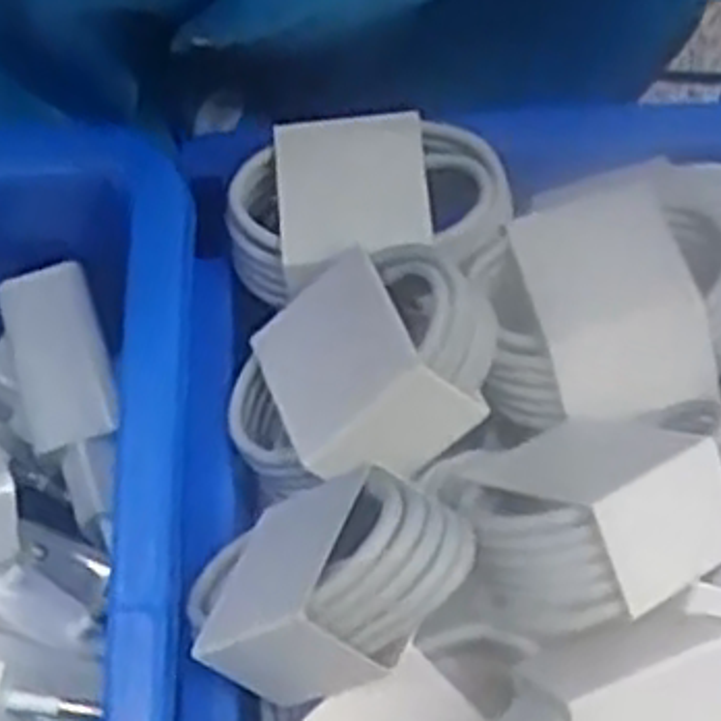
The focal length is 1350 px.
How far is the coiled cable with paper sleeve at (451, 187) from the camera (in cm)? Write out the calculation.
Edge pixels: (230, 237), (506, 170)
Real size ≈ 6.7 cm
Size in pixels = √((506 - 230)² + (237 - 170)²) = 284 px
Depth = focal length × real size / size in pixels = 1350 × 6.7 / 284 = 31.8 cm
